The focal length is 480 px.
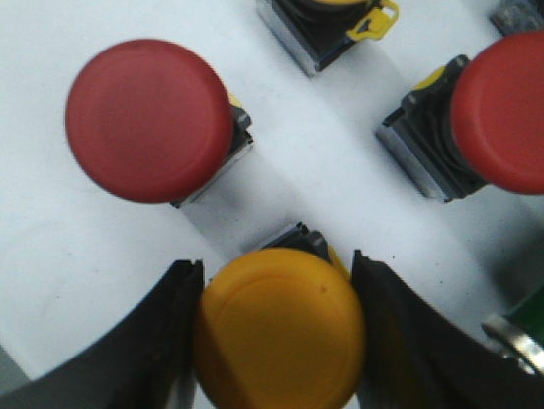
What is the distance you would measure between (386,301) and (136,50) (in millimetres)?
77

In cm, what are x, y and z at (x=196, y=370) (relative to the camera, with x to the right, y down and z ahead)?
(-1.6, 3.6, 10.7)

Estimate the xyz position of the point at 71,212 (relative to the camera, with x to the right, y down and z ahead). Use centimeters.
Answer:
(-7.5, 0.3, 18.5)

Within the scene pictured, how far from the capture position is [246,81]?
0.18 m

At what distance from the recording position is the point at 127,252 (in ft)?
0.61

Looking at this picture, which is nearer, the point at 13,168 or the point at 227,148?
the point at 227,148

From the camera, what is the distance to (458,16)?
0.605ft

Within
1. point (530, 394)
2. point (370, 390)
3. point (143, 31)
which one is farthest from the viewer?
point (143, 31)

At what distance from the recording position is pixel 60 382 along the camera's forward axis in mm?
69

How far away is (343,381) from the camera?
102 millimetres

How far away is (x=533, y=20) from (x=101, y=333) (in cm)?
19.1

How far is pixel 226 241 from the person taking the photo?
0.610 feet

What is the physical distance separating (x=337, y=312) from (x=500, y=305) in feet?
0.37

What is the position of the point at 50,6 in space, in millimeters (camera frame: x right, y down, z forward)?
(-83, -75, 182)

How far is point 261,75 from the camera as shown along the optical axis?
18.4 centimetres

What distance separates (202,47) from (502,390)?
0.15 metres

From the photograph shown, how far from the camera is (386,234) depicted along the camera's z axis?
187mm

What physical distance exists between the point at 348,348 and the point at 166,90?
69mm

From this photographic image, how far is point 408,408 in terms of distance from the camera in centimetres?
8.4

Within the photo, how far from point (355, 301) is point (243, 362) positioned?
2.7cm

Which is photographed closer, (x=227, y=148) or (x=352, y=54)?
(x=227, y=148)

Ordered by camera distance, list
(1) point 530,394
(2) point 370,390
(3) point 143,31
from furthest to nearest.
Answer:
(3) point 143,31
(2) point 370,390
(1) point 530,394
